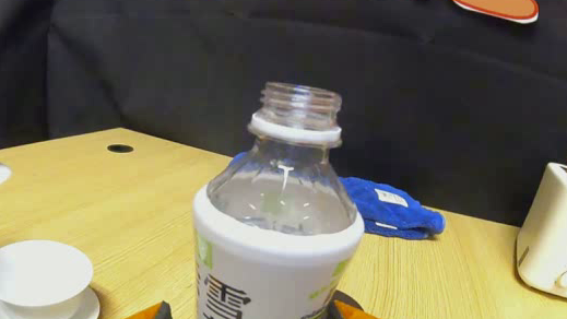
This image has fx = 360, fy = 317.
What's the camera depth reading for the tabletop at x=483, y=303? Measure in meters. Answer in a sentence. The tabletop at x=483, y=303 is at a depth of 0.303 metres.
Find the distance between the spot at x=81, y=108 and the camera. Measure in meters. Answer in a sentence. The spot at x=81, y=108 has a depth from the camera of 0.796 metres.
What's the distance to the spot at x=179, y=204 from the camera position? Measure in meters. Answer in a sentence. In this image, the depth of the spot at x=179, y=204 is roughly 0.447 metres.
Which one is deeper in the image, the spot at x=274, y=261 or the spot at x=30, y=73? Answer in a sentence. Given the spot at x=30, y=73 and the spot at x=274, y=261, the farther one from the lens is the spot at x=30, y=73.
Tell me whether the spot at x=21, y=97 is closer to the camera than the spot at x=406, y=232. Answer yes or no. No
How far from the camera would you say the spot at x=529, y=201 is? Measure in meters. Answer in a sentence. The estimated depth of the spot at x=529, y=201 from the camera is 0.484 metres.
